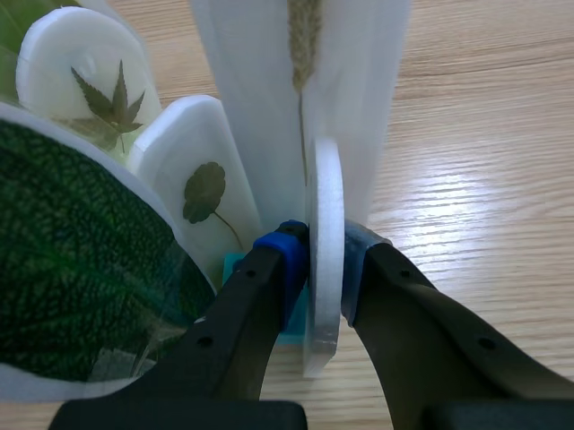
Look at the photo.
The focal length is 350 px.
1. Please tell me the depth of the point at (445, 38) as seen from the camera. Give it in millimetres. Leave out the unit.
228
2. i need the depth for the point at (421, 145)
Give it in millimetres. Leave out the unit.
191
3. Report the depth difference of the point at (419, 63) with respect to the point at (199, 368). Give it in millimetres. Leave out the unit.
147
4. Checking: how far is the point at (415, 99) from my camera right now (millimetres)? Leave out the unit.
206
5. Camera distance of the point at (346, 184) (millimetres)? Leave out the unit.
127
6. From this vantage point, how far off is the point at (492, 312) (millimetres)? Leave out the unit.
147
